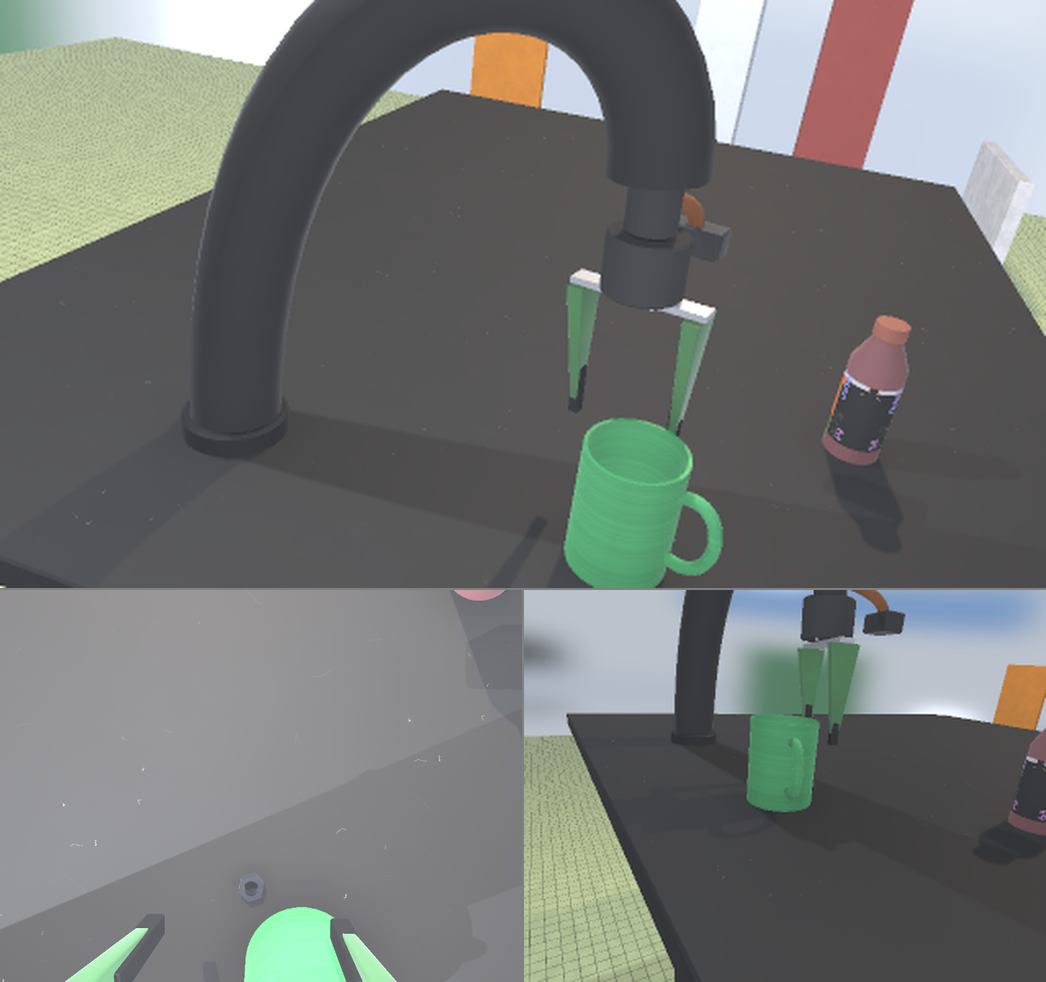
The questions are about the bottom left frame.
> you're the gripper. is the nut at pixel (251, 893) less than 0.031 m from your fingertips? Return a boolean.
false
